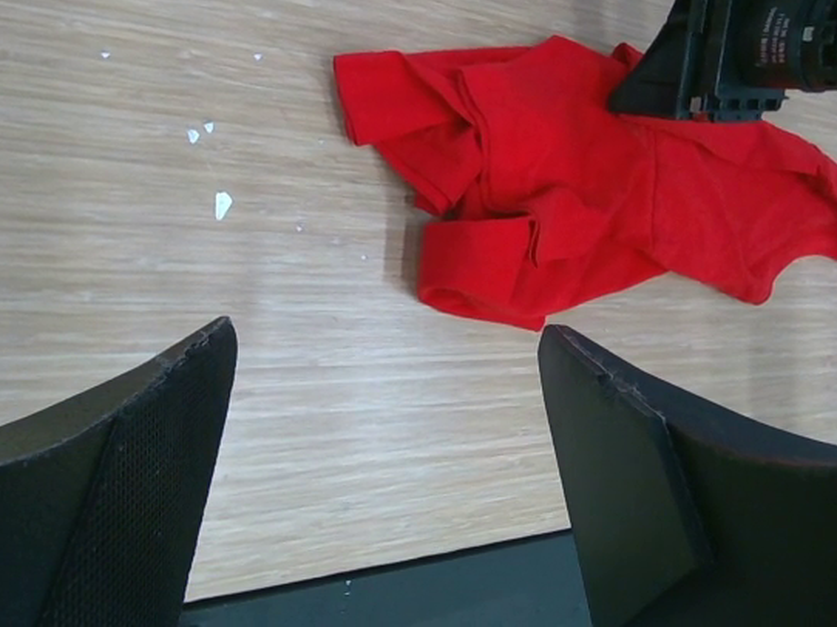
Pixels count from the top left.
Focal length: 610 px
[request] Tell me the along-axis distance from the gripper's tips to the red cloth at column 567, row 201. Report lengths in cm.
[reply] 20.9cm
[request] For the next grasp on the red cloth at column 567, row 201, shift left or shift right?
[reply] Right
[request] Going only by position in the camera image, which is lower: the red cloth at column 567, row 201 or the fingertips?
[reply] The fingertips
